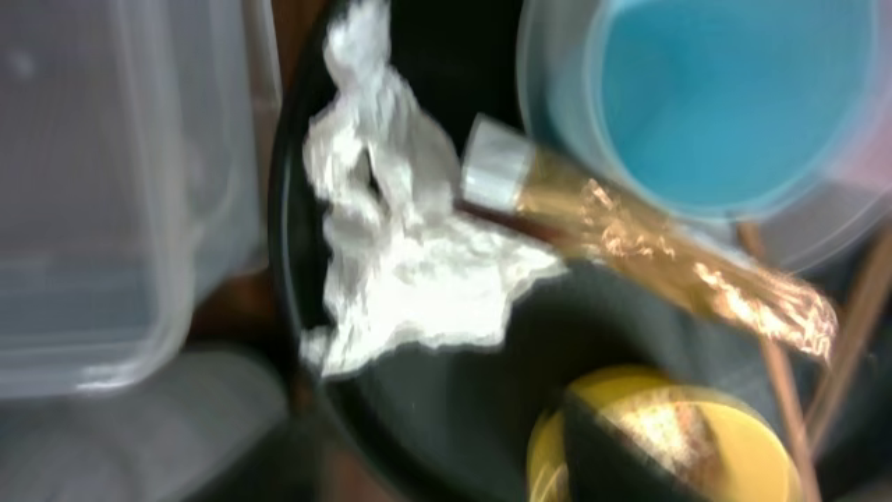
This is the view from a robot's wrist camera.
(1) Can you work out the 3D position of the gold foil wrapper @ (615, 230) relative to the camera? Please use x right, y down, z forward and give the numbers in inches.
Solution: [2.4, -0.3, 6.6]
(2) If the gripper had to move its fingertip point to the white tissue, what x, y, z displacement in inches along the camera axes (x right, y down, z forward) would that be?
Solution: [-0.2, -1.0, 3.7]
